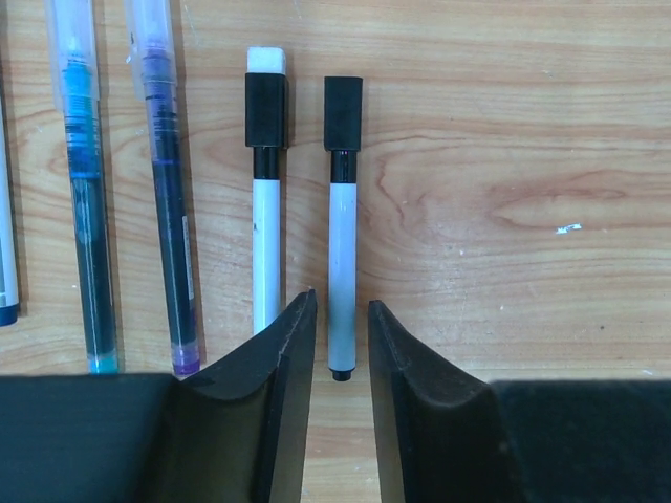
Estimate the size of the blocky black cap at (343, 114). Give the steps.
Real span: about 2.3 cm
Opposite edges: (343, 77), (343, 150)
Span in pixels = 150 - 77 = 73 px
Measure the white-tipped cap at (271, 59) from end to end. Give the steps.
Real span: about 1.2 cm
Opposite edges: (247, 59), (285, 60)
Span in pixels = sqrt((285 - 247)^2 + (60 - 59)^2) = 38 px
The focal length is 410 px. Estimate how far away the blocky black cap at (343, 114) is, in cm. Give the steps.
Depth = focal length * real span / span in pixels = 410 * 2.3 / 73 = 12.9 cm
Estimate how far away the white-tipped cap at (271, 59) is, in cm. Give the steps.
Depth = focal length * real span / span in pixels = 410 * 1.2 / 38 = 12.9 cm
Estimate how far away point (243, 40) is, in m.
0.138
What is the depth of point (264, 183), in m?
0.136
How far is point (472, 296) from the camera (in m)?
0.151
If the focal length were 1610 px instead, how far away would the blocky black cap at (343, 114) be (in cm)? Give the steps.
Depth = focal length * real span / span in pixels = 1610 * 2.3 / 73 = 50.7 cm
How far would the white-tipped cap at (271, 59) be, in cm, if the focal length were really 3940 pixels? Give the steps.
Depth = focal length * real span / span in pixels = 3940 * 1.2 / 38 = 124.4 cm
